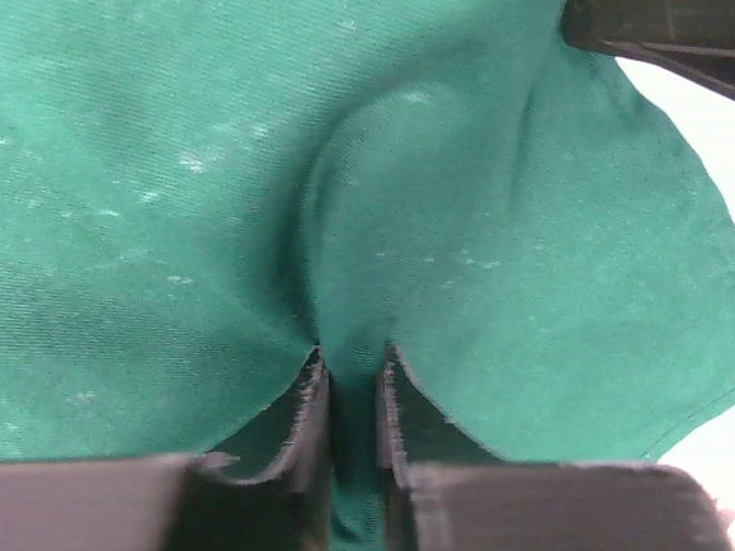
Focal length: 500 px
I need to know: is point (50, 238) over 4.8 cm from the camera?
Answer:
Yes
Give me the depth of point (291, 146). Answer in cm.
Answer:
10.5 cm
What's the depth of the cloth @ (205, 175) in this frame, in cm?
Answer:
10.5 cm
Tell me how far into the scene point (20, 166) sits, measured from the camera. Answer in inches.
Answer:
4.1 in
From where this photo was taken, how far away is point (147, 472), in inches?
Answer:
1.3 in
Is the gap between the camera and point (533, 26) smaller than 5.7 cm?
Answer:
No
